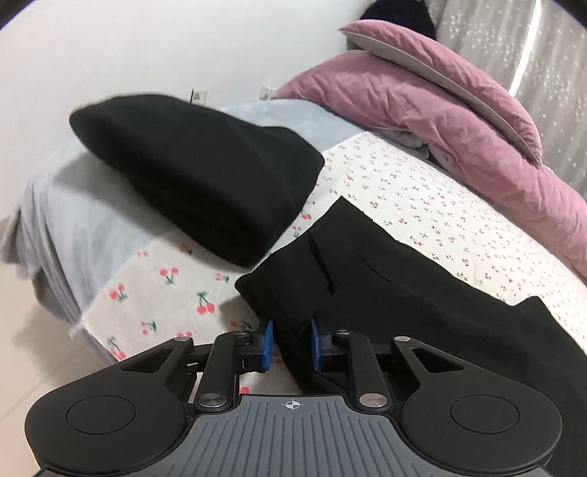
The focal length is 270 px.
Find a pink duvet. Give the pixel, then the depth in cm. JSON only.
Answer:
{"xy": [458, 121], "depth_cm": 52.6}

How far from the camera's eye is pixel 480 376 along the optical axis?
62 mm

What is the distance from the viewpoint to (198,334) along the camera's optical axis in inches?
6.52

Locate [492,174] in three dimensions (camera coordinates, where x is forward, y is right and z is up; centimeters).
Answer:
(52.6, 49.0, 19.7)

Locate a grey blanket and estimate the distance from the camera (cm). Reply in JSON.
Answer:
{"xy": [73, 219], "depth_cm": 18.5}

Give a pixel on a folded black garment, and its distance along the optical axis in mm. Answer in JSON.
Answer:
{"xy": [206, 165], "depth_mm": 193}

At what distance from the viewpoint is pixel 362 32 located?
0.530m

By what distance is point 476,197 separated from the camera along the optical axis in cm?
55.7

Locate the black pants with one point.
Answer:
(385, 293)

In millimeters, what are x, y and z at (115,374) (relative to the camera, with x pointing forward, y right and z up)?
(63, -53, -35)

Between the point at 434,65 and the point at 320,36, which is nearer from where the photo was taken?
the point at 434,65

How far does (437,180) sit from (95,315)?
0.620 m

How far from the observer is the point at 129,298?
0.551 feet

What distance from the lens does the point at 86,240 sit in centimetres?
18.1

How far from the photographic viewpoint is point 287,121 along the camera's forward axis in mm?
494

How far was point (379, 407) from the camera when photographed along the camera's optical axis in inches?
2.25

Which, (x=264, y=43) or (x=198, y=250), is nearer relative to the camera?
(x=198, y=250)

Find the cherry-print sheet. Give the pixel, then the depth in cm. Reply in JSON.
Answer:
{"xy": [165, 293], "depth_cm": 17.7}

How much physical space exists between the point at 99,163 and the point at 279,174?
19.5 cm

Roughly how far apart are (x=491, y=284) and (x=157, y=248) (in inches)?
15.81

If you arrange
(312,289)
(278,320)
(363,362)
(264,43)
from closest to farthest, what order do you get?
(363,362) < (278,320) < (312,289) < (264,43)

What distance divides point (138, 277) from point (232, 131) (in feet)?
0.566
